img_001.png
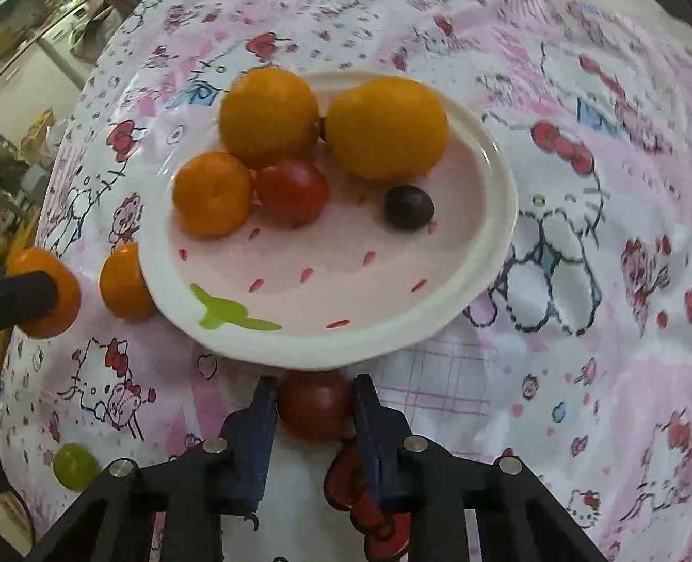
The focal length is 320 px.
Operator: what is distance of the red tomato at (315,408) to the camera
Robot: roughly 108 millimeters
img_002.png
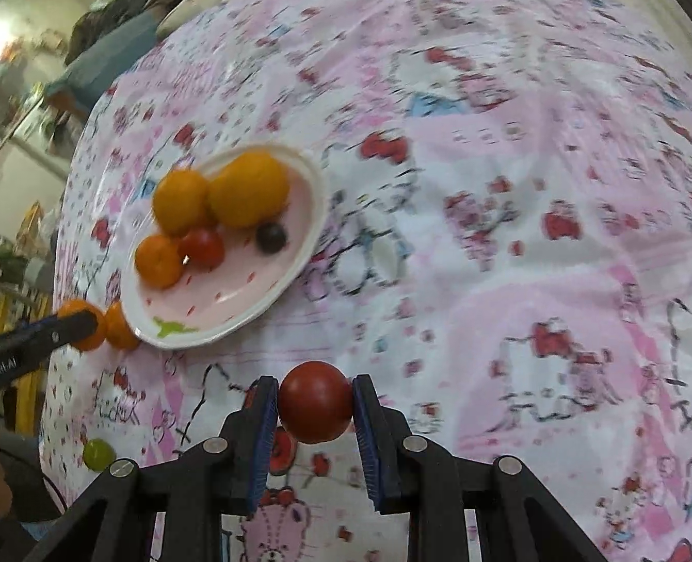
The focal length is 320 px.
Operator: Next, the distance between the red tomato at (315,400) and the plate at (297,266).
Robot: roughly 98 millimeters
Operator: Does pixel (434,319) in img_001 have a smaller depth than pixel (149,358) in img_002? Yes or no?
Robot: yes
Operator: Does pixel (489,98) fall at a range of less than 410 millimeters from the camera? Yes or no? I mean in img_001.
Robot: yes
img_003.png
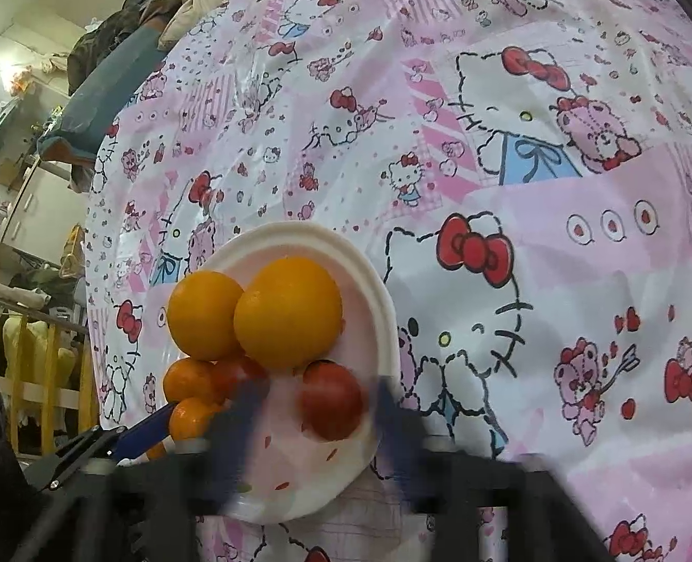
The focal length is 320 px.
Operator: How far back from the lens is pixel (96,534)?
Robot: roughly 34 millimeters
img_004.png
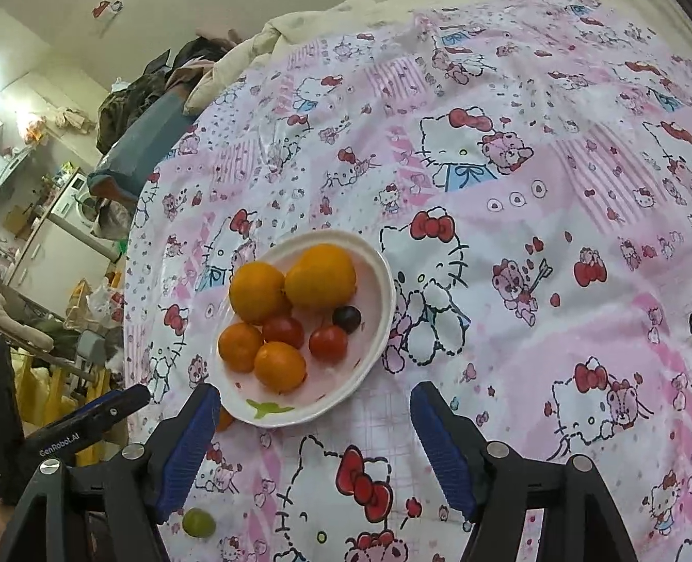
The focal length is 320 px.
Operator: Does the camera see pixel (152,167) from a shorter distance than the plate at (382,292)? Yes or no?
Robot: no
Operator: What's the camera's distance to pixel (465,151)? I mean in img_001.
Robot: roughly 154 millimeters
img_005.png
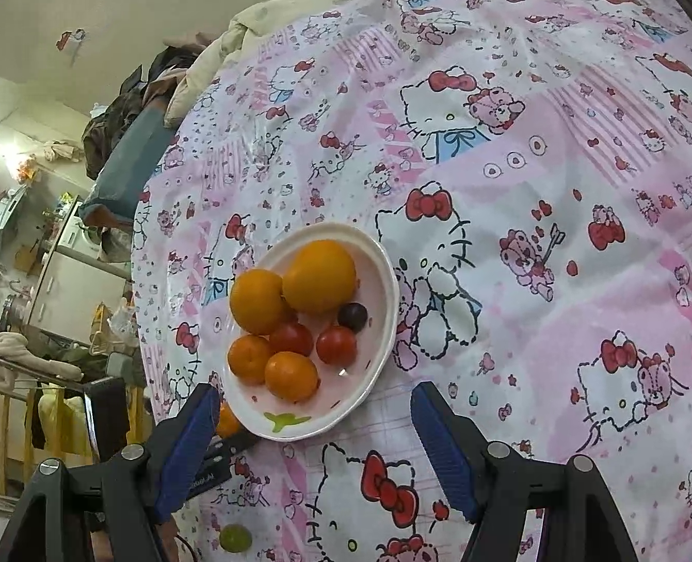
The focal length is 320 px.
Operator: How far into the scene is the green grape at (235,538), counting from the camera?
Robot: roughly 201 millimeters
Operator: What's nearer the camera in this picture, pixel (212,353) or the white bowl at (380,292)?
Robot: the white bowl at (380,292)
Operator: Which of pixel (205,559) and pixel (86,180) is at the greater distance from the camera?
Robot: pixel (86,180)
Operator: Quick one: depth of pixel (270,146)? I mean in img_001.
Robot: roughly 149 millimeters
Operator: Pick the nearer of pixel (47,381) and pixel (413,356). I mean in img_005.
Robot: pixel (413,356)
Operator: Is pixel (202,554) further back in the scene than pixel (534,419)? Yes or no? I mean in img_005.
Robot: yes
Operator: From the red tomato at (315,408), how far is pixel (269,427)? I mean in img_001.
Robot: roughly 21 millimeters
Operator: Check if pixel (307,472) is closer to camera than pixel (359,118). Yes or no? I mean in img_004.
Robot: yes
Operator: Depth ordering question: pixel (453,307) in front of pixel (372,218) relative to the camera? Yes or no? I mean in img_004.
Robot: yes
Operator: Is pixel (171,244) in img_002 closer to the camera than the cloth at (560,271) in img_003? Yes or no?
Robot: no
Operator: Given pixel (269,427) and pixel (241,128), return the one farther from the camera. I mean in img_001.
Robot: pixel (241,128)
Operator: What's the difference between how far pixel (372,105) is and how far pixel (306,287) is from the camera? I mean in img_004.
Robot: roughly 130 millimeters
